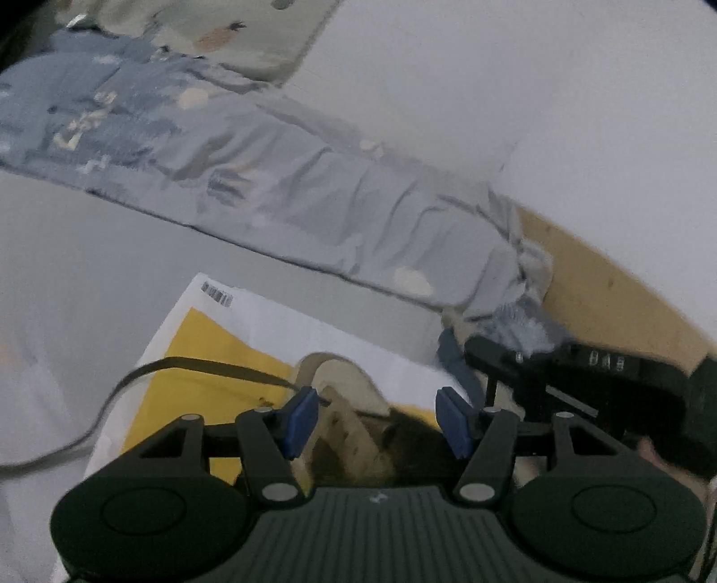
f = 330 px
**Question:** Relative to the camera, is pixel (x=170, y=413) farther off than pixel (x=515, y=70)?
(A) Yes
(B) No
**Answer:** (B)

**Question:** Compute the depth of pixel (x=309, y=218) in camera coordinates.
(A) 4 ft
(B) 2 ft
**Answer:** (B)

**Question:** How distant is pixel (x=454, y=101) from pixel (x=309, y=218)?
(A) 3 ft
(B) 7 ft
**Answer:** (A)

**Question:** Pixel (x=257, y=498) and pixel (x=524, y=152): which one is nearer to the camera?
(A) pixel (x=524, y=152)
(B) pixel (x=257, y=498)
**Answer:** (B)

**Question:** Could you work out the distance between pixel (x=170, y=413) and pixel (x=543, y=174)?
(A) 5 ft
(B) 3 ft
**Answer:** (A)

**Question:** What distance separates pixel (x=524, y=152) from pixel (x=257, y=498)?
(A) 12 ft
(B) 6 ft
(C) 25 ft
(D) 52 ft
**Answer:** (B)

**Question:** Checking: how far is pixel (x=454, y=101) from my camera right now?
(A) 2 ft
(B) 4 ft
**Answer:** (B)

**Question:** How far away does pixel (x=543, y=174) sit from the point where this was shot?
(A) 4 ft
(B) 1 ft
(C) 2 ft
**Answer:** (A)

